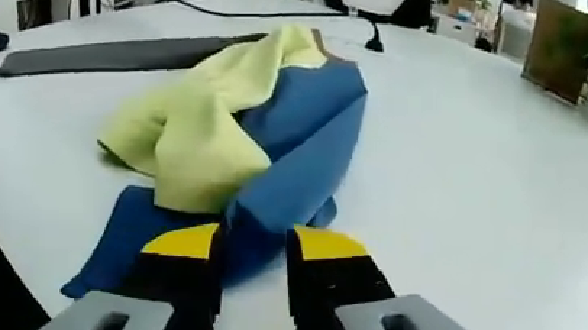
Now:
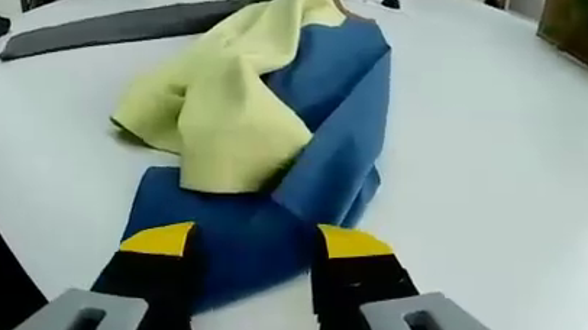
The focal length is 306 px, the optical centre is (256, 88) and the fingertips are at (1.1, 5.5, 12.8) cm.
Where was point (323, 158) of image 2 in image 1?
[281, 188]
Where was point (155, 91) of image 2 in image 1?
[139, 119]
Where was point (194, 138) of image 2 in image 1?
[169, 163]
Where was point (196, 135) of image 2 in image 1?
[170, 161]
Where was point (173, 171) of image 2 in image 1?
[148, 191]
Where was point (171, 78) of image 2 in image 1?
[154, 109]
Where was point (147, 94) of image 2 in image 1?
[131, 121]
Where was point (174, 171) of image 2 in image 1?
[149, 191]
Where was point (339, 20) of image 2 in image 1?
[319, 63]
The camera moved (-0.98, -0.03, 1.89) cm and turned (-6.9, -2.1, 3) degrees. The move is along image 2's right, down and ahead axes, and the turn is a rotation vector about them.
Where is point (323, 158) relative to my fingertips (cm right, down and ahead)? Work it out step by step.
Same point in image 1: (281, 188)
Lens distortion: small
Corrected for the turn = (281, 188) rotated by (6.9, 2.1, -3) degrees = (296, 147)
Parallax in x = 296 − 323 = -27 px
Pixels from centre = 296 − 256 = 40 px
Depth = (focal length × move right − pixels from centre × move ahead) / parallax = (306 × (-0.98) − 40 × 1.89) / (-27) = (-299.88 − 75.6) / (-27) = -375.48 / (-27) = 13.9 cm
Right of the camera ≈ 3.2 cm
Down from the camera ≈ 3.3 cm
From the fingertips = (right, down, depth) − fingertips = (3.2, 3.3, 13.9) − (1.1, 5.5, 12.8) = (2.1, -2.2, 1.1) cm
If I closed now, would that point be between the fingertips? no
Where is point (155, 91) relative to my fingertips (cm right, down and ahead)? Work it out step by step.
Same point in image 1: (139, 119)
Lens distortion: small
Corrected for the turn = (139, 119) rotated by (6.9, 2.1, -3) degrees = (153, 88)
Parallax in y = 88 − 91 = -3 px, too small to triangulate
Estimated depth ≈ 17.9 cm
Right of the camera ≈ -6.1 cm
Down from the camera ≈ 0.2 cm
From the fingertips = (right, down, depth) − fingertips = (-6.1, 0.2, 17.9) − (1.1, 5.5, 12.8) = (-7.2, -5.3, 5.1) cm
If I closed now, would that point be between the fingertips? no
